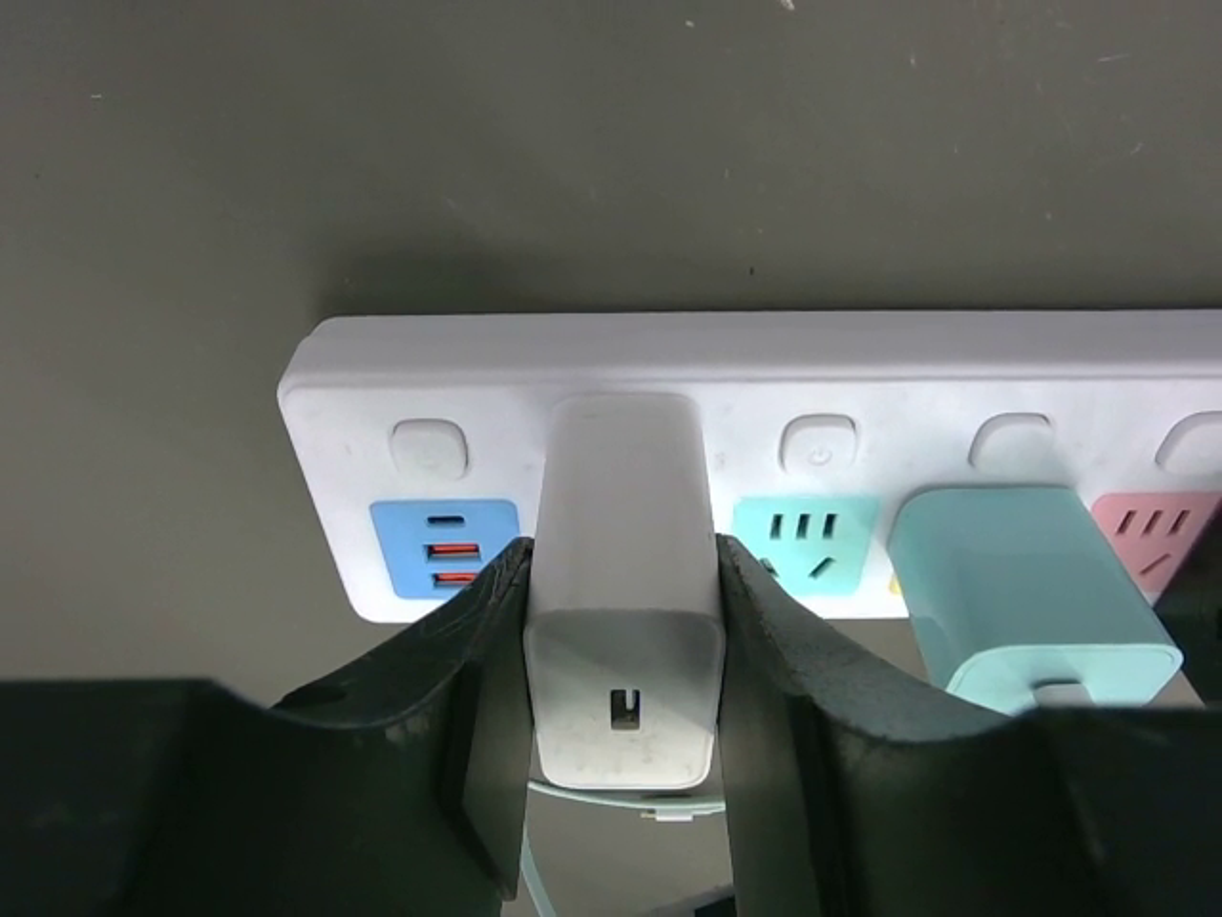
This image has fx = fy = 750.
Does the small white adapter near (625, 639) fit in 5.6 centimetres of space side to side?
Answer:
Yes.
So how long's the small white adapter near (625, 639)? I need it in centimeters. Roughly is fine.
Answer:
Roughly 7 centimetres.
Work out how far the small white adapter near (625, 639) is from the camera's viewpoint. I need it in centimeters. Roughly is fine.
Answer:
Roughly 12 centimetres.
